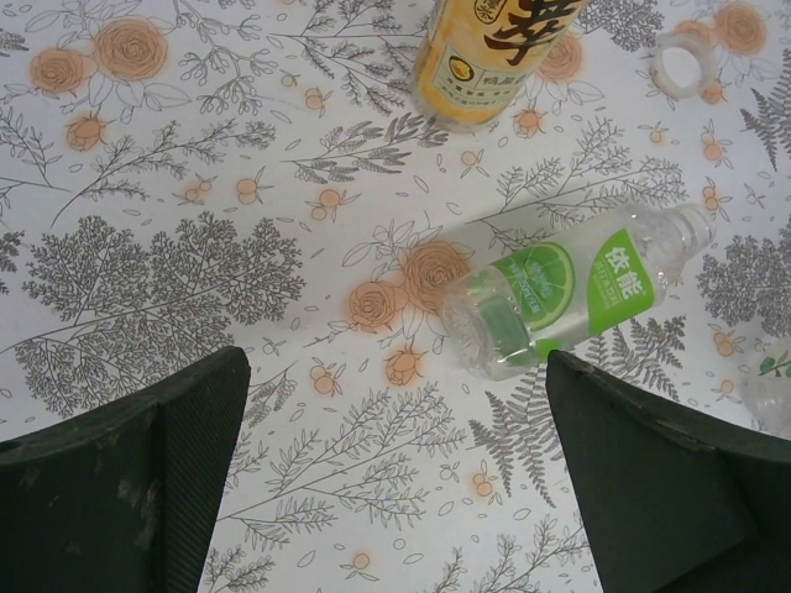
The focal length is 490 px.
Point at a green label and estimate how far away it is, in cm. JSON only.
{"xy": [619, 283], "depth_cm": 24.3}
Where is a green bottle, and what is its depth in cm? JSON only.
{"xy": [548, 297], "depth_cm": 23.5}
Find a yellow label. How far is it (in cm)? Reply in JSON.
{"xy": [487, 43], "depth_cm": 21.4}
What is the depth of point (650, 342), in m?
0.303
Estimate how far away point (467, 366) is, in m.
0.266
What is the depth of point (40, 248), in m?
0.258
